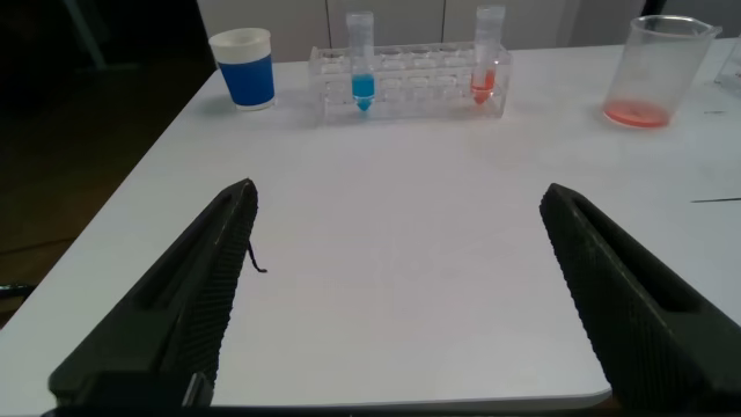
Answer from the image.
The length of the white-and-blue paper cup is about 106 mm.
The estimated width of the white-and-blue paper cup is 63 mm.
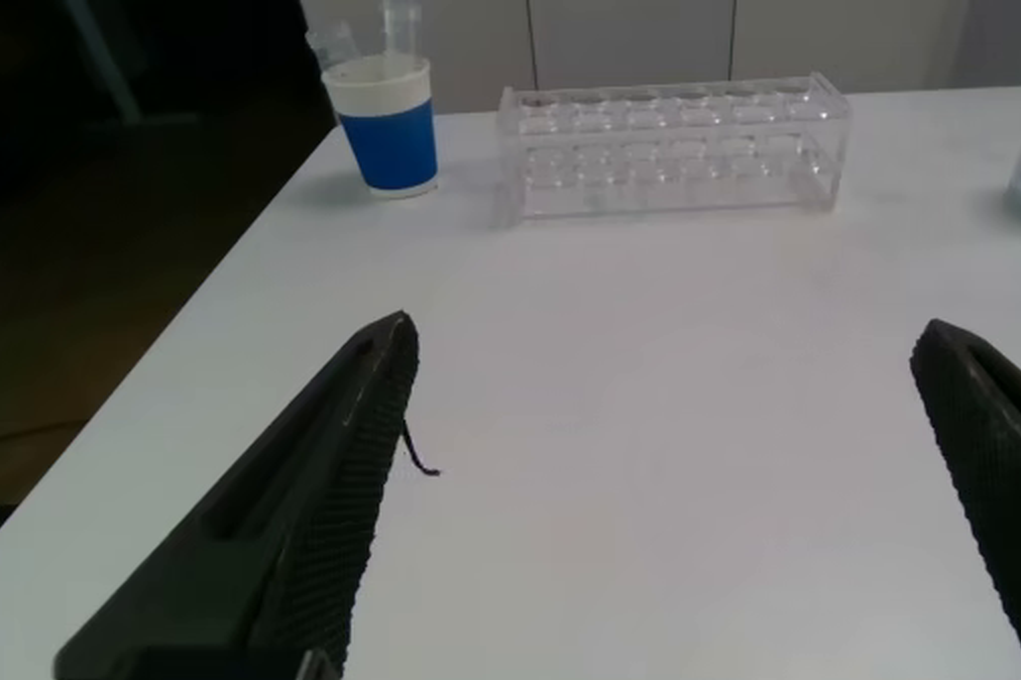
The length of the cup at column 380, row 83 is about 101 mm.
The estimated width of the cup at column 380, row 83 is 64 mm.
